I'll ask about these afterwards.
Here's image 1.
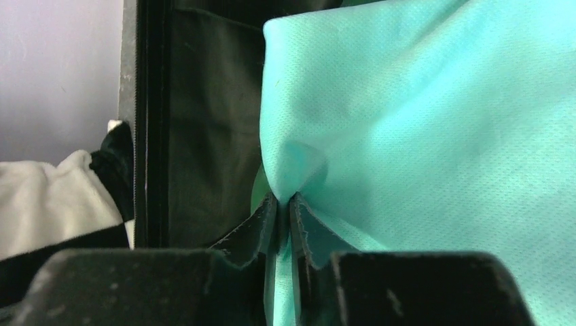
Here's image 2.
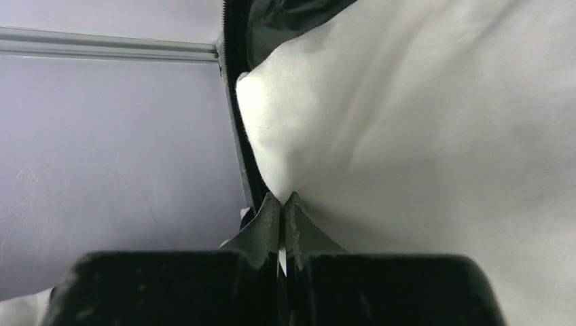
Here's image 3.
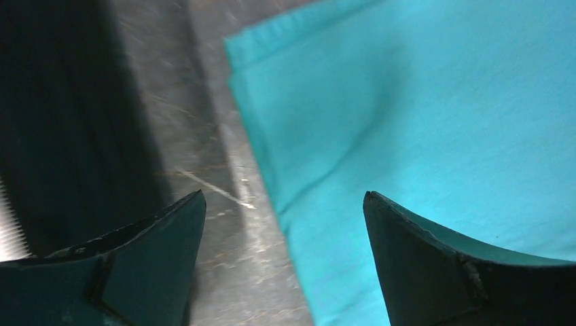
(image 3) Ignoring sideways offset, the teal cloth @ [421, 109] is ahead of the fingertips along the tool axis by 66 mm.
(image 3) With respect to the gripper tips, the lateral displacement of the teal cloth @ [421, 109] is 89 mm right.
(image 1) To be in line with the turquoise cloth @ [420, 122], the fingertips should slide 69 mm right.
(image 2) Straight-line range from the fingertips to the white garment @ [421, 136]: 85 mm.
